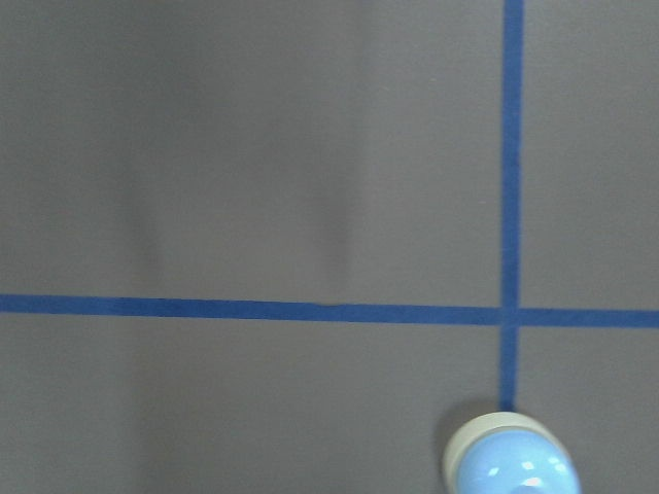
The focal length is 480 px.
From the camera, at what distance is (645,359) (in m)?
0.253

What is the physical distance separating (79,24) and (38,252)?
117mm

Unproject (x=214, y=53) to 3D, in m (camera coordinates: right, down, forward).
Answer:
(-0.056, -0.096, 0.234)

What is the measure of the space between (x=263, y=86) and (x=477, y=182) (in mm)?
117

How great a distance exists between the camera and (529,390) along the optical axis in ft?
0.839

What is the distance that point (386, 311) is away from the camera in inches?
9.88

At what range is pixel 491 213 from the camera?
0.244 meters

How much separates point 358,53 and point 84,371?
0.719 ft

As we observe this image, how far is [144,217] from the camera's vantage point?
0.808 ft

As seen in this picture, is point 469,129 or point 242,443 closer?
point 469,129

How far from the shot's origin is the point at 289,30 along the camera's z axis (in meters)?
0.233

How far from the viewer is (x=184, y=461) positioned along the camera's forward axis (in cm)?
26.4

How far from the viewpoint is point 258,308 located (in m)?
0.251

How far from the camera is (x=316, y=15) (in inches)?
9.11

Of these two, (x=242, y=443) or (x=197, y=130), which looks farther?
(x=242, y=443)

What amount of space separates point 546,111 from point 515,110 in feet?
0.050

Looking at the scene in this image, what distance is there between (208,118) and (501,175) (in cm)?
15.0

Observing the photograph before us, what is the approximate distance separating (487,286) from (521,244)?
28 millimetres

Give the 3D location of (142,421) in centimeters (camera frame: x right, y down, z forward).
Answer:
(-10.2, 9.4, 26.1)

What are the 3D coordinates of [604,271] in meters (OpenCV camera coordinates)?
(0.142, 0.011, 0.247)
